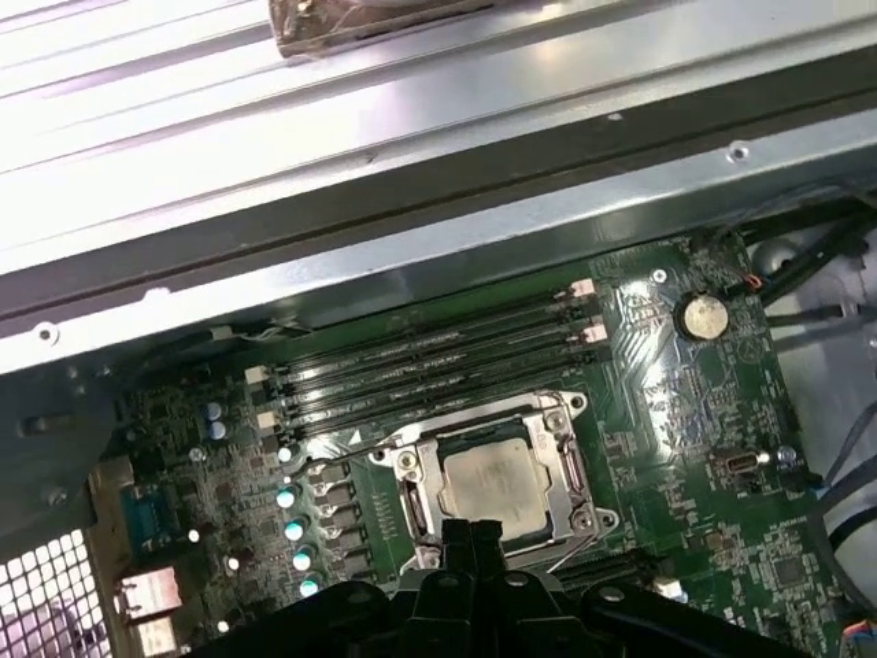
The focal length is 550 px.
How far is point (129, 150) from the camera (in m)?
0.282
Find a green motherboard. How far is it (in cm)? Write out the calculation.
Pixel: (254, 444)
Endpoints: (130, 431), (800, 448)
Size in pixels = sqrt((800 - 130)**2 + (448 - 431)**2) = 670 px
Actual size ~ 30.8 cm
Depth = focal length * actual size / size in pixels = 550 * 30.8 / 670 = 25.3 cm
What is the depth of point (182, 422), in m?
0.252
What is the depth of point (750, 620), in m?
0.246
